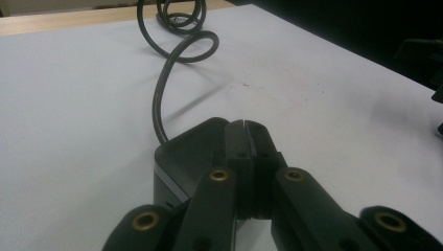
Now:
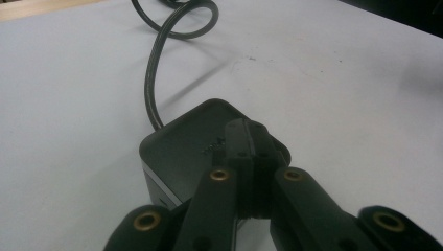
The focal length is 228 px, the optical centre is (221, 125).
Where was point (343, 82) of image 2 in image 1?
[324, 110]
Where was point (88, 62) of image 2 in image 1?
[96, 77]
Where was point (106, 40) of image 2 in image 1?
[113, 58]
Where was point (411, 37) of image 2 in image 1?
[382, 75]
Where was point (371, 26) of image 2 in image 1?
[349, 63]
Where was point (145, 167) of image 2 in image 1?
[158, 172]
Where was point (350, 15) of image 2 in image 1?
[331, 52]
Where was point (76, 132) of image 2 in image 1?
[85, 140]
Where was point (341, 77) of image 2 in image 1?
[322, 106]
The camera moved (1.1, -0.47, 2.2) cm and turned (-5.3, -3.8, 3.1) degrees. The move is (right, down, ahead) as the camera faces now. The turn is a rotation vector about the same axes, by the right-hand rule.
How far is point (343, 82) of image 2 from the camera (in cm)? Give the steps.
In image 1: (324, 110)
Lens distortion: small
With the camera's turn undone = (324, 110) rotated by (5.3, 3.8, -3.1) degrees = (343, 82)
Parallax in x = 343 - 343 = 0 px, too small to triangulate
Estimated depth ≈ 27.2 cm
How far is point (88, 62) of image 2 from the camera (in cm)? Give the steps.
In image 1: (96, 77)
Lens distortion: small
With the camera's turn undone = (96, 77) rotated by (5.3, 3.8, -3.1) degrees = (110, 63)
Parallax in x = 110 - 88 = 22 px
Pixels from centre = 110 - 221 = -111 px
Depth = (focal length · move right - pixels from centre · move ahead) / parallax = (228 · 1.1 - (-111) · 2.2) / 22 = (250.8 - (-244.2)) / 22 = 495 / 22 = 22.5 cm
